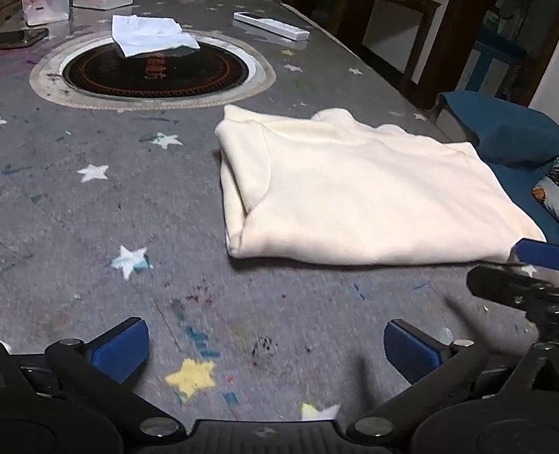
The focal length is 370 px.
Could you estimate how much farther the spot at column 557, row 137 is from the camera than the spot at column 74, row 47?

approximately 73.1 centimetres

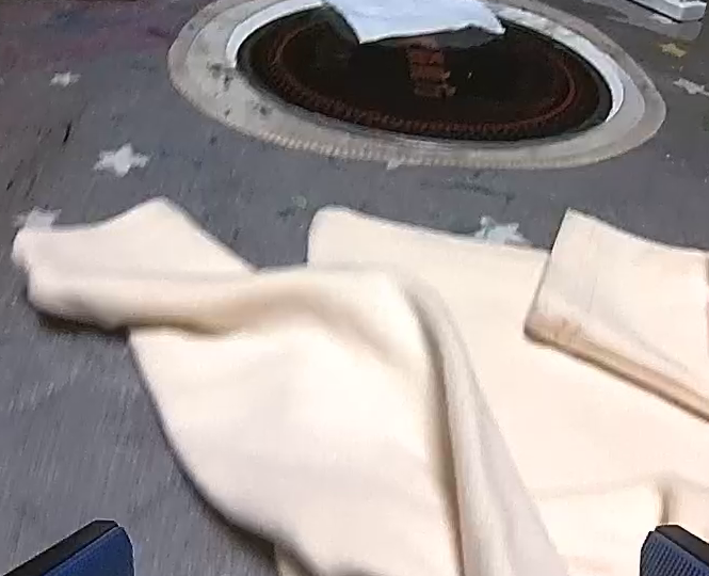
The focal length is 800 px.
Could you estimate how much farther the spot at column 326, row 114 is from the camera than the spot at column 494, row 246?

approximately 10.7 centimetres

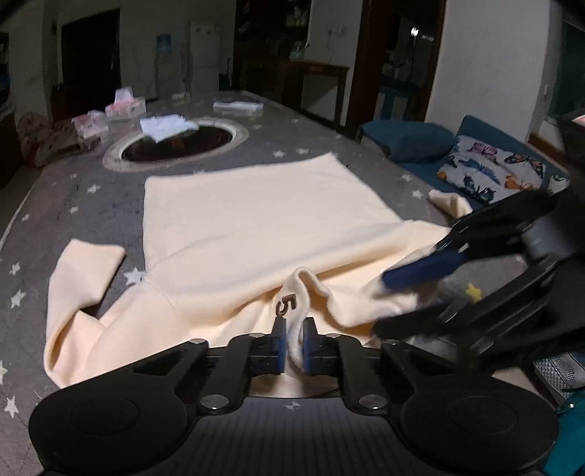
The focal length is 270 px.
Could you estimate how much farther the spot at column 293, row 61 is from the camera than the spot at column 404, row 284?

approximately 165.0 centimetres

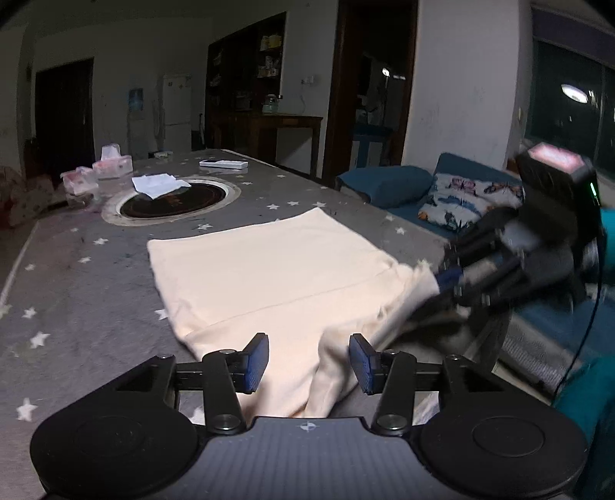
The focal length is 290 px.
Could you estimate how much farther the spot at column 196, row 146 is from the camera than the spot at column 353, row 101?

approximately 178.3 centimetres

